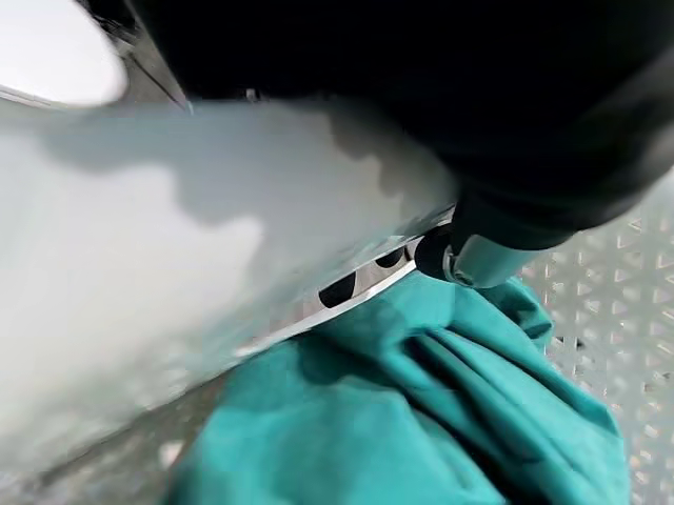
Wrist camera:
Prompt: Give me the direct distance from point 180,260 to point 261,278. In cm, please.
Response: 1.5

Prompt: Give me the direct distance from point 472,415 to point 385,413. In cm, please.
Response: 3.1

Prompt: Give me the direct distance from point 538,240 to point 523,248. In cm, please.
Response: 0.4

